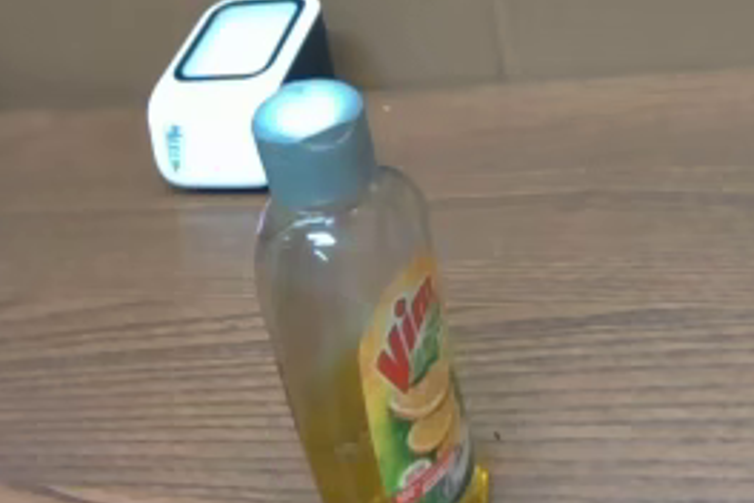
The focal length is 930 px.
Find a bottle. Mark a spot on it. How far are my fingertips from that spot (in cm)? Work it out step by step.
Where the fingertips would meet: at (438, 467), depth ≈ 9.5 cm
Bottle: at (349, 298), depth ≈ 25.5 cm
Forward = object depth − fingertip depth = 25.5 − 9.5 = 16.0 cm
Right of the fingertips ≈ -2.5 cm
Down from the fingertips ≈ 1.2 cm
Distance = √(forward² + right² + down²) = √(16.0² + (-2.5)² + 1.2²) = 16.2 cm
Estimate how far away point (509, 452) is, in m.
0.341
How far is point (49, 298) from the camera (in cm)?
50.0
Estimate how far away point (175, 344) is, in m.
0.441
